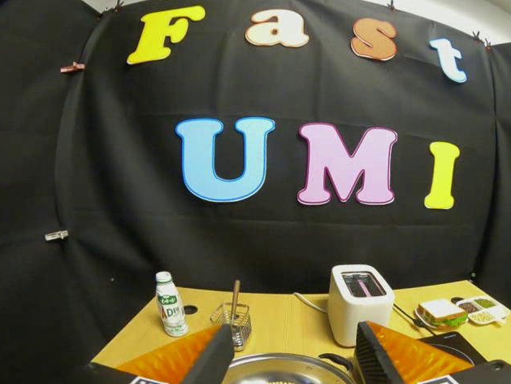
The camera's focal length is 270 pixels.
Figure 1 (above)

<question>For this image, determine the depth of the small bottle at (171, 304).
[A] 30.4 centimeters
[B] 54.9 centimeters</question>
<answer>B</answer>
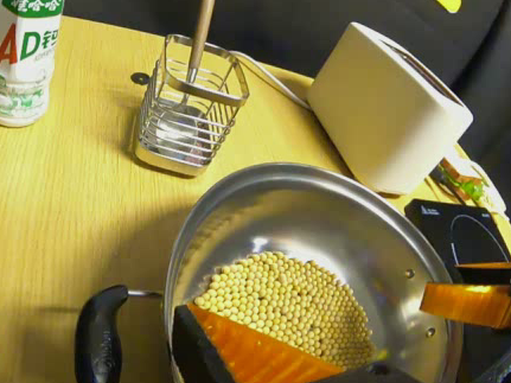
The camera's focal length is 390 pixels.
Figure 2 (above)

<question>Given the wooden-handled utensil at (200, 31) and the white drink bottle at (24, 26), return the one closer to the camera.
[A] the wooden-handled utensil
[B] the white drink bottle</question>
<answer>B</answer>
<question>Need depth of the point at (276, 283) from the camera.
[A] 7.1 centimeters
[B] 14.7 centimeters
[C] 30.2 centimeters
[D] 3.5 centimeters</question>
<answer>C</answer>
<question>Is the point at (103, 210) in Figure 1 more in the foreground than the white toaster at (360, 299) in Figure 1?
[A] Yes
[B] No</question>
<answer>B</answer>
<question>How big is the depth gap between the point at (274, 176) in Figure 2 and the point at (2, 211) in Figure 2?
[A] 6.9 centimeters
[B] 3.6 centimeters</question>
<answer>A</answer>
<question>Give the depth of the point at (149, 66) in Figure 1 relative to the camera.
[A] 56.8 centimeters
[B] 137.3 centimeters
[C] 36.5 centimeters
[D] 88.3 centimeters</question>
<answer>D</answer>
